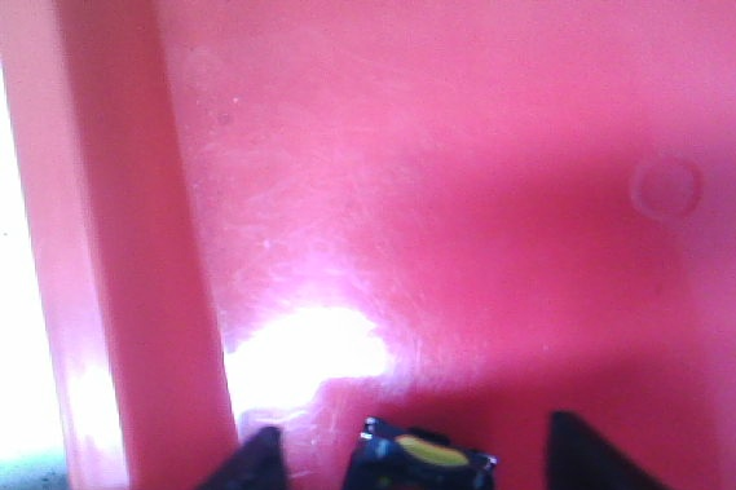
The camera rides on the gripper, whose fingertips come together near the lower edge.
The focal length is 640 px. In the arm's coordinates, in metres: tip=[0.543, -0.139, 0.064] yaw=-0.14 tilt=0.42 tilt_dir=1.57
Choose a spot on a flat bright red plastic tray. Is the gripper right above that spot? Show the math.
Flat bright red plastic tray: at (492, 233)
Spot straight below the gripper: (426, 469)
Error right in the image ≈ 0.015 m
Error up in the image ≈ 0.049 m
Image right, in the arm's axes = (cos(yaw), sin(yaw)) = (cos(-0.14), sin(-0.14)) = (0.990, -0.140)
Image up, in the arm's axes = (-sin(yaw), cos(yaw)) = (0.140, 0.990)
Move = error right × image right + error up × image up = 0.015 × (0.990, -0.140) + 0.049 × (0.140, 0.990) = (0.022, 0.046) m
Goal = tip + move = (0.543, -0.139) + (0.022, 0.046) = (0.565, -0.093) m
Distance to move = √(0.022² + 0.046²) = 0.051 m
Lined up (within 0.02 m)? 0.051 ≥ 0.02, so no
